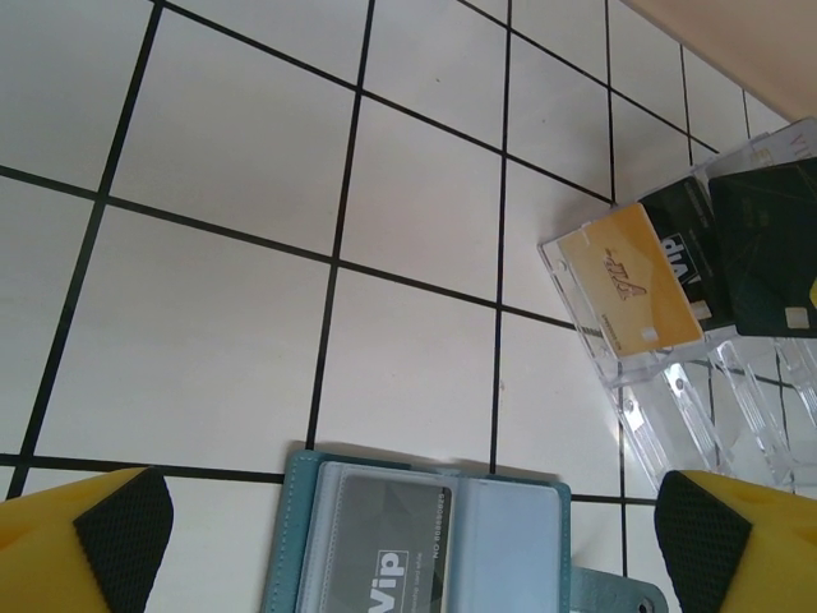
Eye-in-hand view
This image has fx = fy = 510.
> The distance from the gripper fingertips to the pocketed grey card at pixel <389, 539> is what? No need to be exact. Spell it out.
Five inches
